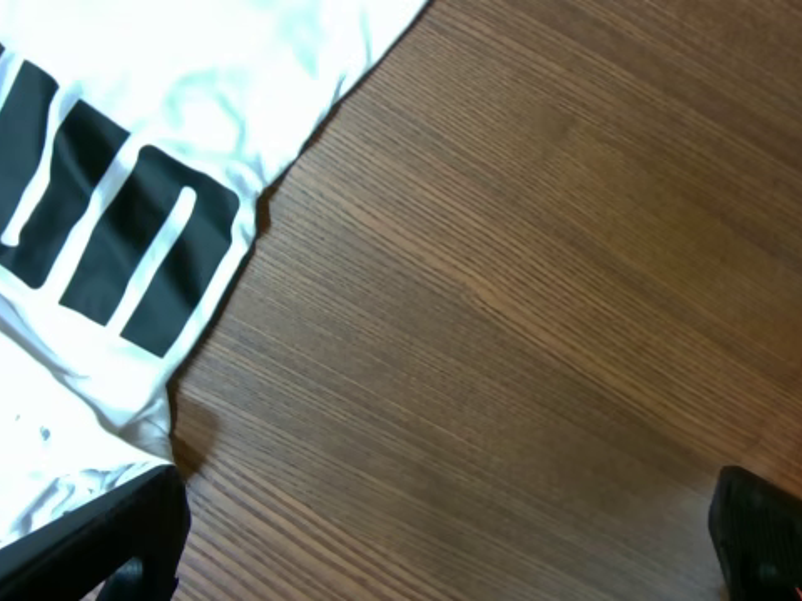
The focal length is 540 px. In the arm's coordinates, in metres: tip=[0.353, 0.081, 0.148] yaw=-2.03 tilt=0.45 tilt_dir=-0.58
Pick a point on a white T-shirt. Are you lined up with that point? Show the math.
White T-shirt: pixel (121, 114)
Going straight down, the gripper lands at: (431, 370)
Error right in the image ≈ -0.130 m
Error up in the image ≈ 0.110 m
Image right, in the arm's axes = (cos(yaw), sin(yaw)) = (cos(-2.03), sin(-2.03)) = (-0.443, -0.896)
Image up, in the arm's axes = (-sin(yaw), cos(yaw)) = (0.896, -0.443)
Move = error right × image right + error up × image up = -0.130 × (-0.443, -0.896) + 0.110 × (0.896, -0.443) = (0.156, 0.068) m
Goal = tip + move = (0.353, 0.081) + (0.156, 0.068) = (0.509, 0.149) m
Length of the move = √(0.156² + 0.068²) = 0.170 m
Lined up (within 0.02 m)? 0.170 ≥ 0.02, so no
